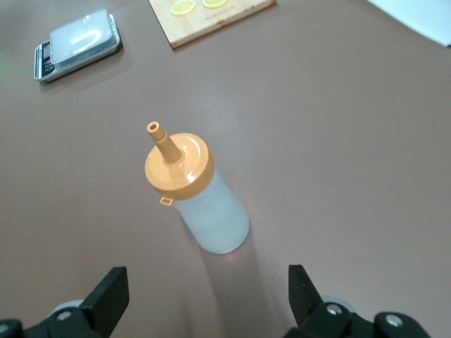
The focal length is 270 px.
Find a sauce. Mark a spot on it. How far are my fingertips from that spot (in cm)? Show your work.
Where the fingertips would meet: pixel (209, 269), depth ≈ 16.4 cm
Sauce: pixel (193, 189), depth ≈ 20.6 cm
Forward = object depth − fingertip depth = 20.6 − 16.4 = 4.2 cm
Right of the fingertips ≈ -1.5 cm
Down from the fingertips ≈ -4.5 cm
Total distance = √(forward² + right² + down²) = √(4.2² + (-1.5)² + (-4.5)²) = 6.3 cm
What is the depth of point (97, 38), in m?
0.58
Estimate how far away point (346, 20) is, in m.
0.49
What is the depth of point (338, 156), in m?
0.36
